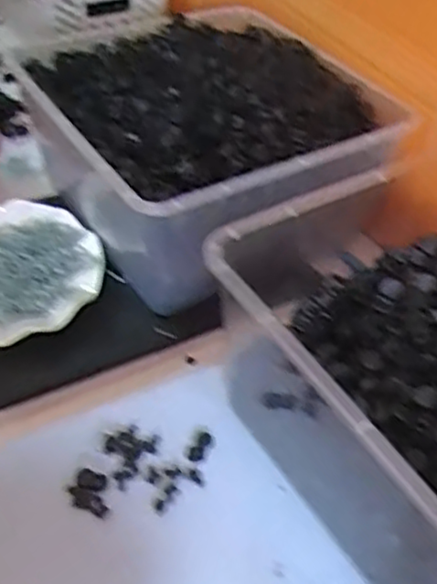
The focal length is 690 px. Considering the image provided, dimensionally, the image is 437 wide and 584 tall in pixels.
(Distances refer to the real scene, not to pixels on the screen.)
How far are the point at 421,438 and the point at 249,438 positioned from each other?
0.382 feet

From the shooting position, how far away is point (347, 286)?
50.0 cm

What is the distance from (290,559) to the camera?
424mm

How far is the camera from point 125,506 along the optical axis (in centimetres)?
43.9

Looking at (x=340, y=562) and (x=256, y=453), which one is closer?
(x=340, y=562)

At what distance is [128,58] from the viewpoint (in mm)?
741

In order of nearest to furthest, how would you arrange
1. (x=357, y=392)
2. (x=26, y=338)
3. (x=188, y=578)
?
(x=188, y=578), (x=357, y=392), (x=26, y=338)

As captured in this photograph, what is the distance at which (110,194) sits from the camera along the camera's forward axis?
67.0cm

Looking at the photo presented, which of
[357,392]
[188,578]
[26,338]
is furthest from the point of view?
[26,338]

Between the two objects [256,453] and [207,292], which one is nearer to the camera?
[256,453]

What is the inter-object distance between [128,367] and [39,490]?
0.18 m

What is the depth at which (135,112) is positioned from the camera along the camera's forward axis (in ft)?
2.15

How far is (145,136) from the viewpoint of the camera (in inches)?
24.98

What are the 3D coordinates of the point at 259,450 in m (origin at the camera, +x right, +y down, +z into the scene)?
(0.028, 0.110, 0.474)

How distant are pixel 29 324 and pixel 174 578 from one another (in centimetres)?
26.2

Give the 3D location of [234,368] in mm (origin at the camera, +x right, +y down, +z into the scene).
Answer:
(12, 57, 512)

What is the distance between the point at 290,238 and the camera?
1.999 ft

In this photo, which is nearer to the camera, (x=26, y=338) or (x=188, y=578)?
(x=188, y=578)

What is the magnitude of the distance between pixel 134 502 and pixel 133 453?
0.03 meters

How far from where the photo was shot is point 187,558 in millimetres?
420

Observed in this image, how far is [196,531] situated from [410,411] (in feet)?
0.53

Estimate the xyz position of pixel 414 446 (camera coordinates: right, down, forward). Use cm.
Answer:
(12.9, 10.1, 44.6)

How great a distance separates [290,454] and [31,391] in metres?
0.23
